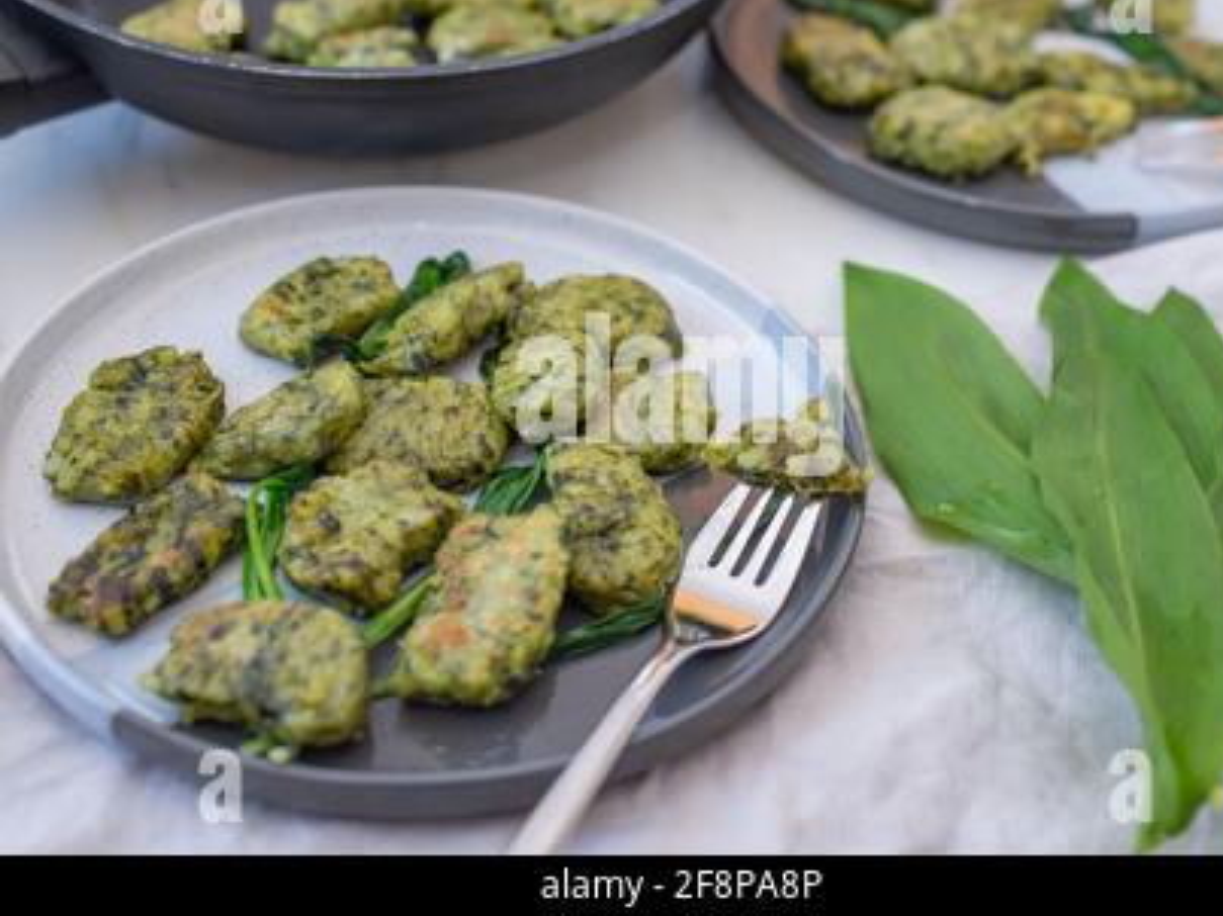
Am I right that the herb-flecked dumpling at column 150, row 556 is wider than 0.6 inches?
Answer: yes
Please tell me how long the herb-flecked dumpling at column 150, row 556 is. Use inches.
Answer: 2.5 inches
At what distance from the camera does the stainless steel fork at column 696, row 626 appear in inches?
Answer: 29.9 inches
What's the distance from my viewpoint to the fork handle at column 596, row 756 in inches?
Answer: 28.0 inches
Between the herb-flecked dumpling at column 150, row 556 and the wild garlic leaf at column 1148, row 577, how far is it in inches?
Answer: 11.9 inches
